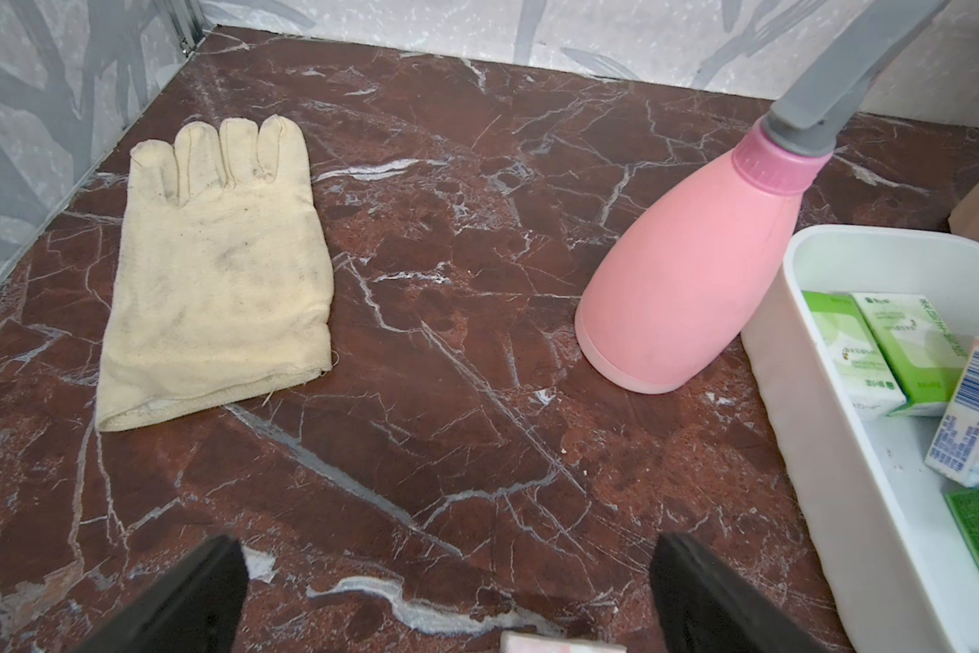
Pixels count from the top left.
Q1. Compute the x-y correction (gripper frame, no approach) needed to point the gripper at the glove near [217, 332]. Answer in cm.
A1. The in-plane displacement from the gripper axis to the glove near [217, 332] amounts to 14.5 cm to the left and 4.6 cm down.

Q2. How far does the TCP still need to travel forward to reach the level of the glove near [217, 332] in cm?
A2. Still 17.5 cm.

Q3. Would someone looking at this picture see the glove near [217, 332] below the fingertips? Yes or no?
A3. No.

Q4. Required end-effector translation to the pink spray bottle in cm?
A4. That's 11.4 cm to the right, 0.9 cm up and 12.8 cm forward.

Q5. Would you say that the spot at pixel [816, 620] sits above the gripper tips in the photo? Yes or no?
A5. No.

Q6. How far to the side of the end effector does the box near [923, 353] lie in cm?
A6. Roughly 29.0 cm to the right for the box near [923, 353].

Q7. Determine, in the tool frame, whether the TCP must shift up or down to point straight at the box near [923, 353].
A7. In the gripper frame, the vertical direction toward the box near [923, 353] is down.

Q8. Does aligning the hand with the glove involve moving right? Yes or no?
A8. no

